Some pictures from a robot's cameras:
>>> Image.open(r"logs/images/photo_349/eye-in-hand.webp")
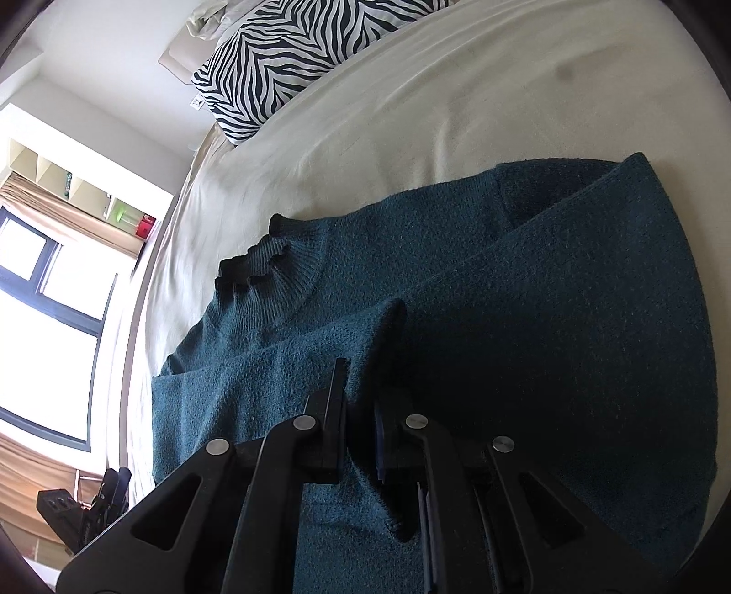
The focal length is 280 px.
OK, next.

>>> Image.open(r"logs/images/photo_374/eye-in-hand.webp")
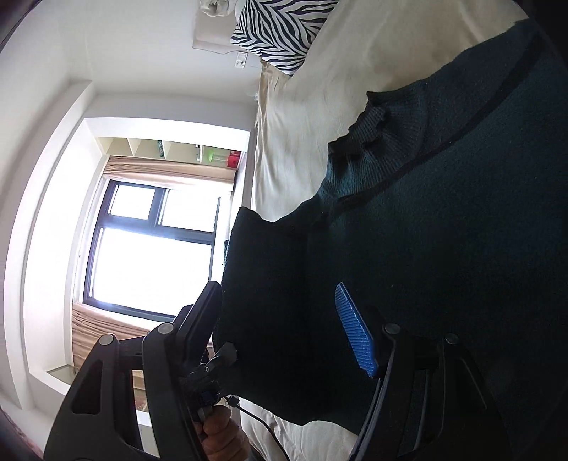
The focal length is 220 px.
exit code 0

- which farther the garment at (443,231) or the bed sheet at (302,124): bed sheet
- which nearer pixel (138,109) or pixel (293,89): pixel (293,89)
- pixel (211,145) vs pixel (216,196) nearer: pixel (211,145)
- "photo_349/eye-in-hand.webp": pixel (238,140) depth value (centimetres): 56.6
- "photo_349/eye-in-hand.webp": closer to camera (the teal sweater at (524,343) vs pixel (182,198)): teal sweater at (524,343)
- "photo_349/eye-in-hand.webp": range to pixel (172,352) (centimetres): 33.5
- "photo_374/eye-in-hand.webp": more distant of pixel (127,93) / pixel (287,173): pixel (127,93)
